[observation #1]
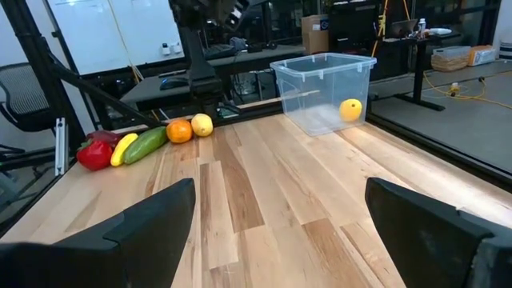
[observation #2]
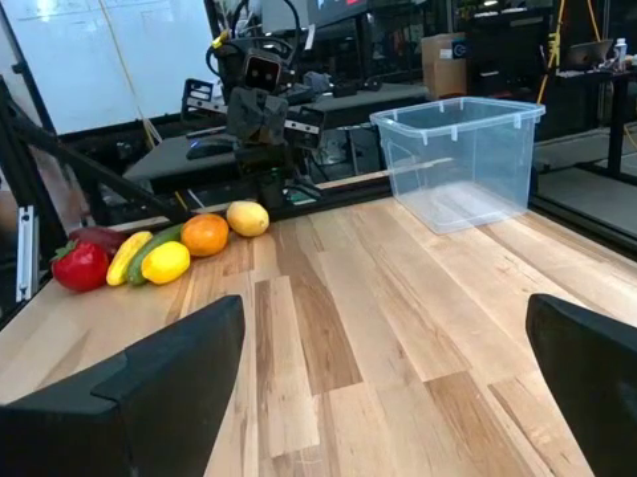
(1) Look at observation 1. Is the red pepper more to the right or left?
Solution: left
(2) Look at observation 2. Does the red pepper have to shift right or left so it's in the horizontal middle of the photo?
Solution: right
